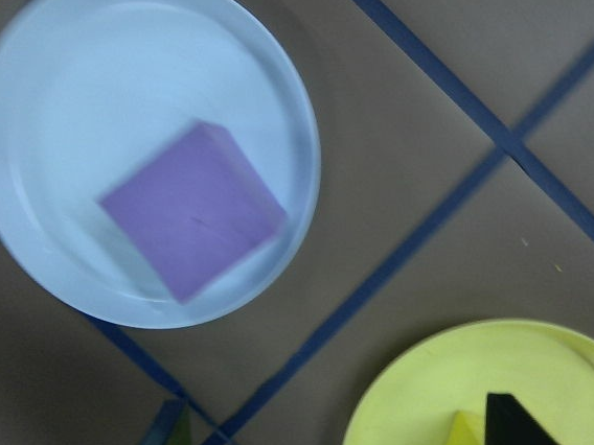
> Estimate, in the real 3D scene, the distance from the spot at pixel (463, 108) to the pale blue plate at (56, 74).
About 9.0 in
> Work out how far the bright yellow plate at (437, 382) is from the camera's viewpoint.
About 11.3 in
